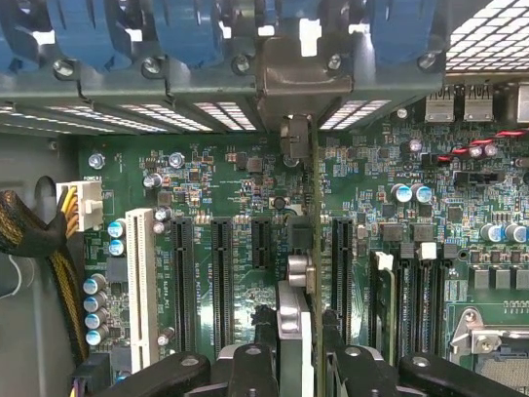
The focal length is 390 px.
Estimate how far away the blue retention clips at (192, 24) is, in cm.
7.8
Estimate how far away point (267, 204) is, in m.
0.20
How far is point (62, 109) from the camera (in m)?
0.11
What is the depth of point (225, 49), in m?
0.09
